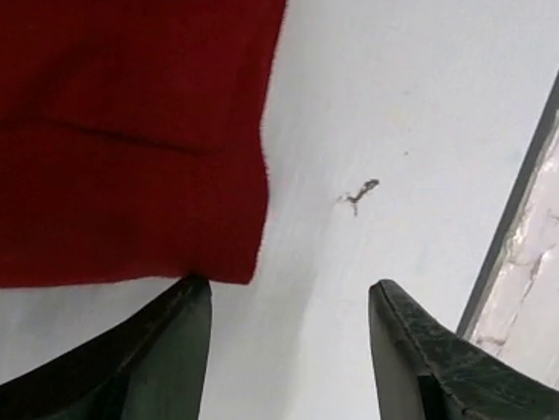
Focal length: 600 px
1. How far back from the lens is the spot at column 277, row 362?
Approximately 195 millimeters
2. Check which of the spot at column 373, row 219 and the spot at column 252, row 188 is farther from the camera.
The spot at column 373, row 219
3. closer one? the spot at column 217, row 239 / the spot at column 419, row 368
The spot at column 419, row 368
